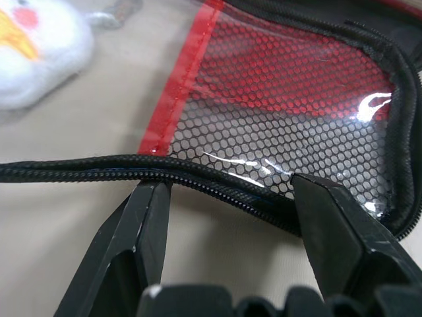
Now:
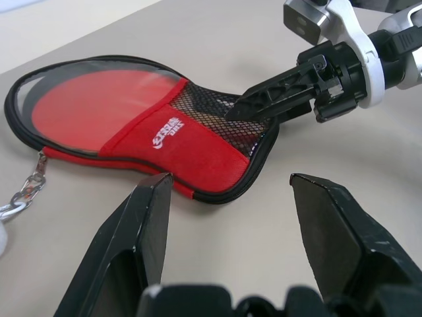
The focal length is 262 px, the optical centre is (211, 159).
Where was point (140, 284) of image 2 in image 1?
on the gripper
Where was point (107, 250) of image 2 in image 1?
on the gripper
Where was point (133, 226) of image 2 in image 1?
on the gripper
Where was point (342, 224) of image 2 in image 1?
on the gripper
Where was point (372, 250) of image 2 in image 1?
on the gripper
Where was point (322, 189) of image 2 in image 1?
on the gripper
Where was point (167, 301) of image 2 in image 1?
on the gripper
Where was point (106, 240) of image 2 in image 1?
on the gripper
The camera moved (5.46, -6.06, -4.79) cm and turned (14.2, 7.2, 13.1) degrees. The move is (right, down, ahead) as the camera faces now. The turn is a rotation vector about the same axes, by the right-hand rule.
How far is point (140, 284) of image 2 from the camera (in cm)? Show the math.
In image 1: it moves with the camera, so can't triangulate
Depth ≈ 6.5 cm
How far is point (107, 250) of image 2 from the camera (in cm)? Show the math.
In image 1: it moves with the camera, so can't triangulate
Depth ≈ 6.1 cm
